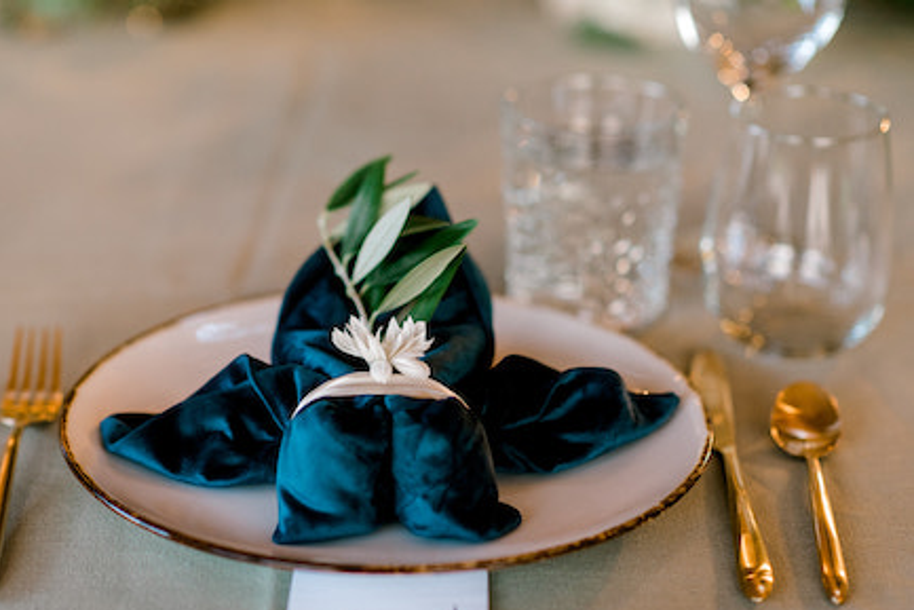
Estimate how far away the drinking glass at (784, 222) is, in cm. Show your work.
Edges: (796, 85), (796, 357)
Actual size across the view ~ 19.8 cm
Apparent size = 357 - 85 = 272 px
Focal length ~ 1100 px
Distance from the camera = focal length * actual size / apparent size = 1100 * 19.8 / 272 = 80.1 cm
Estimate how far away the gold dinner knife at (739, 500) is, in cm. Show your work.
Edges: (701, 350), (763, 601)
Actual size across the view ~ 15.0 cm
Apparent size = sqrt((763 - 701)**2 + (601 - 350)**2) = 259 px
Distance from the camera = focal length * actual size / apparent size = 1100 * 15.0 / 259 = 63.7 cm
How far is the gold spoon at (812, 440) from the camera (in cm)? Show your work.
Edges: (817, 384), (830, 601)
Actual size across the view ~ 13.7 cm
Apparent size = sqrt((830 - 817)**2 + (601 - 384)**2) = 217 px
Distance from the camera = focal length * actual size / apparent size = 1100 * 13.7 / 217 = 69.4 cm
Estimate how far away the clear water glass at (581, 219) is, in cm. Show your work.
Edges: (607, 73), (607, 327)
Actual size across the view ~ 19.6 cm
Apparent size = 327 - 73 = 254 px
Distance from the camera = focal length * actual size / apparent size = 1100 * 19.6 / 254 = 84.9 cm
